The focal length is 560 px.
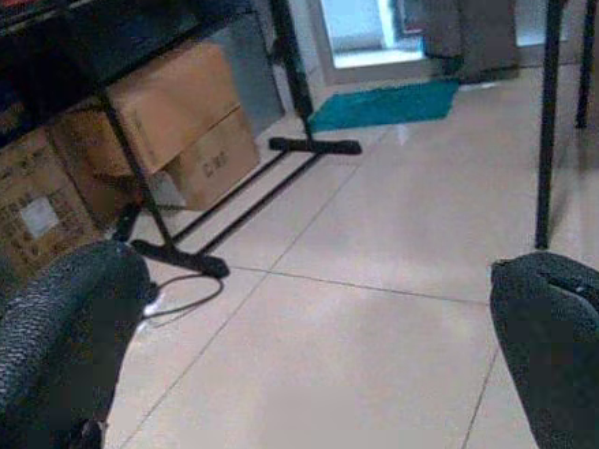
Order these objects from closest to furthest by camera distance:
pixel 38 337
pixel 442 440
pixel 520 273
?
pixel 38 337 → pixel 520 273 → pixel 442 440

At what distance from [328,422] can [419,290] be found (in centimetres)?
34.4

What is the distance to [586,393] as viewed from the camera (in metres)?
0.073

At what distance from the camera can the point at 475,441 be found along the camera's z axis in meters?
0.837

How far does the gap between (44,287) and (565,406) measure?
0.072 m

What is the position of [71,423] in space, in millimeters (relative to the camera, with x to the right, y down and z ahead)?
(-29, 25, 68)

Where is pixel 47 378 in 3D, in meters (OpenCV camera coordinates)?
(-0.030, 0.019, 0.065)

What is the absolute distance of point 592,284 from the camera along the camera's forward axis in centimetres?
7.7

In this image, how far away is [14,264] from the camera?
4.674 feet

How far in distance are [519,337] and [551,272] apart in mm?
11

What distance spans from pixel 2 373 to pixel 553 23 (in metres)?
1.010

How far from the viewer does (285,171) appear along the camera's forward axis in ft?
5.635

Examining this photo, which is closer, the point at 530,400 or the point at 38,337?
the point at 38,337

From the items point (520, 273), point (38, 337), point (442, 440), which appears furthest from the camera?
point (442, 440)

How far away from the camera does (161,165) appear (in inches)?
58.09

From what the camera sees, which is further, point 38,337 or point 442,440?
point 442,440

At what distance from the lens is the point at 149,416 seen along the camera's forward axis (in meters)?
1.023

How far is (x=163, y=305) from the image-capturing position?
1289 millimetres

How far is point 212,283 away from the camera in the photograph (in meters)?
1.326

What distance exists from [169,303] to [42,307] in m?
1.271

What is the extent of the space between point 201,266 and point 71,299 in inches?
51.50

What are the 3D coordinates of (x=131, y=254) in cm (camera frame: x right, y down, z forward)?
(-2.8, 0.5, 9.3)
